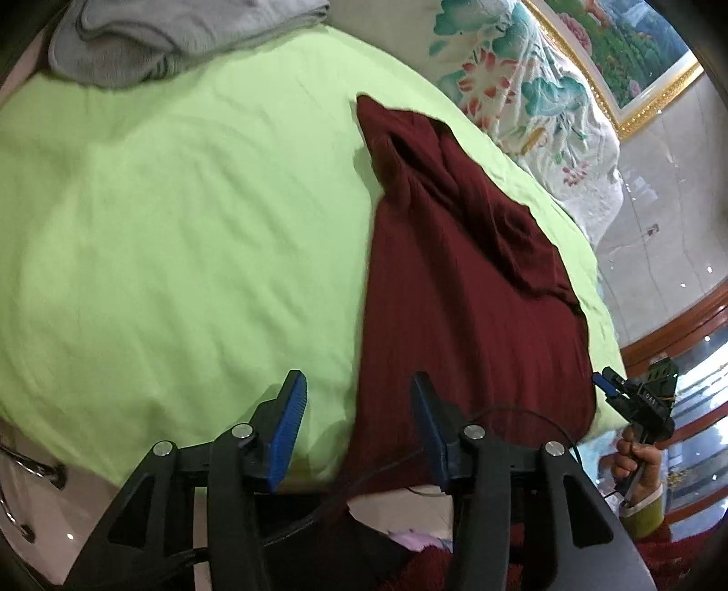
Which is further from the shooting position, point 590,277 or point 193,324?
point 590,277

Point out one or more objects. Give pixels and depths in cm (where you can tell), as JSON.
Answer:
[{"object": "green sheet", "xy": [181, 227], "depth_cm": 13.5}, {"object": "gold-framed painting", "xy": [637, 59]}, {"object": "folded grey cloth", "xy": [181, 41]}, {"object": "floral pillow", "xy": [523, 91], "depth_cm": 48.7}, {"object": "maroon sweater", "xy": [473, 282], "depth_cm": 24.1}]

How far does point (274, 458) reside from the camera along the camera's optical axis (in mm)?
69

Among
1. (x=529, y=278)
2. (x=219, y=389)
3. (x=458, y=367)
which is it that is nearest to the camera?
(x=219, y=389)

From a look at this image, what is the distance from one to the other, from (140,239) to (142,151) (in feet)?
0.255

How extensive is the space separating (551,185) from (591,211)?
0.297m

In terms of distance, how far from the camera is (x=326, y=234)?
19.9 centimetres

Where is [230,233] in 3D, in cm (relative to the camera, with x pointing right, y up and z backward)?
(-8.0, 4.6, -15.6)

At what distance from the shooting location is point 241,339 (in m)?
0.138

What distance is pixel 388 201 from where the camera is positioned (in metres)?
0.244

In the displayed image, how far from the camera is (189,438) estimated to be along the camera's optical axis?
0.334ft

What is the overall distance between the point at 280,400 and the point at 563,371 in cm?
38.0

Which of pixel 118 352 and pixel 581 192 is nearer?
pixel 118 352

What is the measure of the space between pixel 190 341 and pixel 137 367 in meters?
0.031

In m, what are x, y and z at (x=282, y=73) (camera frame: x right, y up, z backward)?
(-0.099, 0.297, -0.256)

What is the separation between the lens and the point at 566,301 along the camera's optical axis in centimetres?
40.4

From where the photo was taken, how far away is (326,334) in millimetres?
168

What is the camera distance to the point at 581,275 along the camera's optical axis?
2.119 ft
